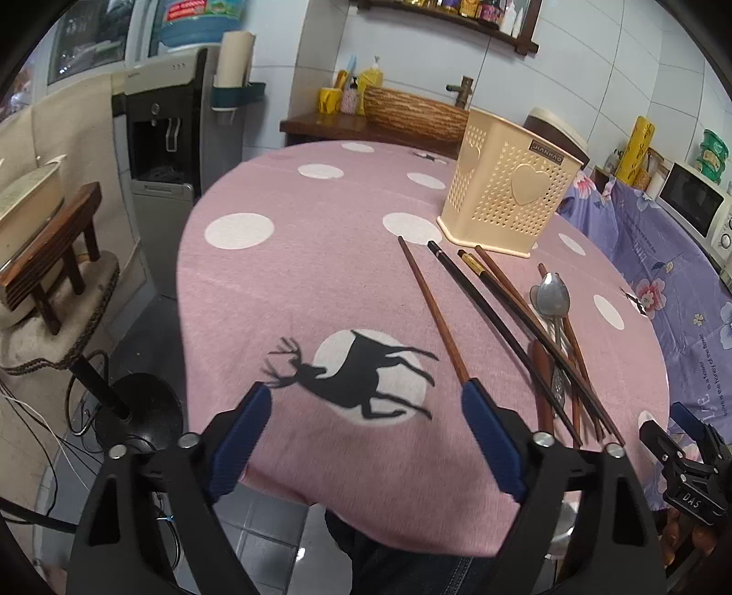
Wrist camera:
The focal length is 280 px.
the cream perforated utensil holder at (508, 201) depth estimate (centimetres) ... 26.6
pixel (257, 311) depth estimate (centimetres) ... 18.3
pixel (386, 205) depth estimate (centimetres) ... 33.7
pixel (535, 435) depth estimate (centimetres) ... 6.7
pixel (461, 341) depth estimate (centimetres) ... 20.0
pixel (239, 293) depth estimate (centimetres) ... 19.1
